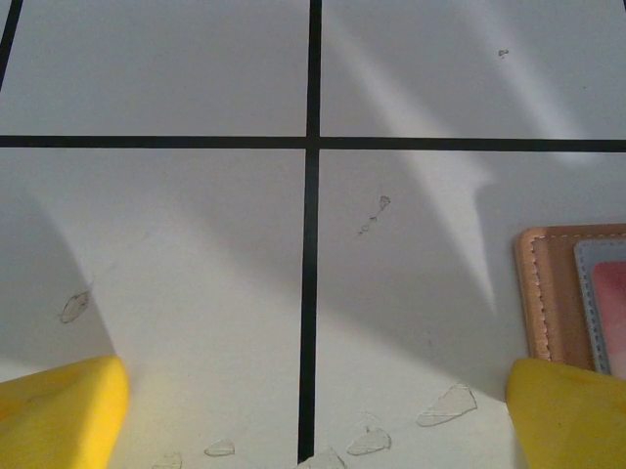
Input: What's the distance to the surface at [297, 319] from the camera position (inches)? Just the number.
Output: 3.9
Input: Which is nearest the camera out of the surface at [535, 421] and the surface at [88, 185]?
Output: surface at [535, 421]
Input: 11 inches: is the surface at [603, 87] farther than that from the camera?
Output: no
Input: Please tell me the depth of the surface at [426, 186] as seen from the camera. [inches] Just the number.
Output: 4.3
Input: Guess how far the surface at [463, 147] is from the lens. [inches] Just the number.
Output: 4.4
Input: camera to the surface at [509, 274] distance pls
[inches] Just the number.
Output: 4.0
